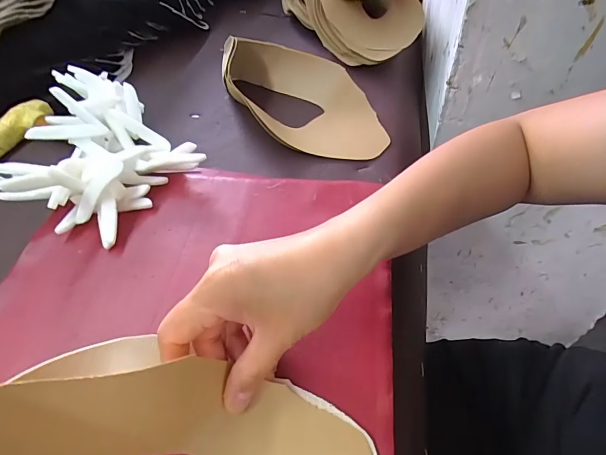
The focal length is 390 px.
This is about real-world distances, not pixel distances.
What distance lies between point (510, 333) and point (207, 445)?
81.1cm

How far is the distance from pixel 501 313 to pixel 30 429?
0.802 metres

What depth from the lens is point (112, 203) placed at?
342 mm

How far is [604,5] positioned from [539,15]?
0.191ft

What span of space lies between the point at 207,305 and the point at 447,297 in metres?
0.666

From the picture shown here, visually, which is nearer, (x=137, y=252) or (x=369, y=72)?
(x=137, y=252)

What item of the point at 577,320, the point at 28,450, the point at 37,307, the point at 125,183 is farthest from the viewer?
the point at 577,320

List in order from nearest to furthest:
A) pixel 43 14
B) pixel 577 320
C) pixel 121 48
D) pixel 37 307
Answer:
pixel 37 307
pixel 43 14
pixel 121 48
pixel 577 320

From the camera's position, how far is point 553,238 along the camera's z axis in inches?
23.38

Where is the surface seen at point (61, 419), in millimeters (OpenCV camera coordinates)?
(-110, 88, 189)

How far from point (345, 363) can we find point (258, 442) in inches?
2.75

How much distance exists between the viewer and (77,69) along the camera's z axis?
1.353ft

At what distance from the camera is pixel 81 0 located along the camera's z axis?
51.6 centimetres

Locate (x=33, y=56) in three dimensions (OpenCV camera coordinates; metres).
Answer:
(-0.331, -0.212, 0.500)

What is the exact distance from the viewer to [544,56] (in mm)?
394

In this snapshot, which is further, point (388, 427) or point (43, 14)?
point (43, 14)

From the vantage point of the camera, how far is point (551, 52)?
391mm

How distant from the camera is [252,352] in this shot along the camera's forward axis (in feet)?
0.742

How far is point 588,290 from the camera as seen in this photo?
67.4cm

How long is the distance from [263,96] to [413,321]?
361 mm

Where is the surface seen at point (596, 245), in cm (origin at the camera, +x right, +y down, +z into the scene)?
(47.4, 2.9, 58.9)

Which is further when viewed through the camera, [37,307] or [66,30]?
[66,30]

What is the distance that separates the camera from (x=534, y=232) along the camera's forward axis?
0.592 metres
